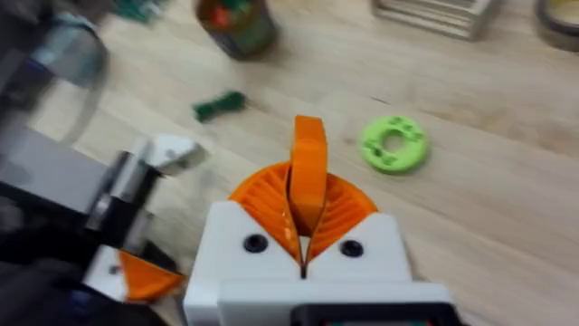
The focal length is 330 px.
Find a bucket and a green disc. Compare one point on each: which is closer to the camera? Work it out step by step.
Bucket: pixel (244, 37), depth: about 60.8 cm
Green disc: pixel (391, 162), depth: about 45.1 cm
Comparison: 45.1 < 60.8
Answer: green disc
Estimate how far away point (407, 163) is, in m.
0.441
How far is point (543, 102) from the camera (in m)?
0.439
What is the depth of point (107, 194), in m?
0.353
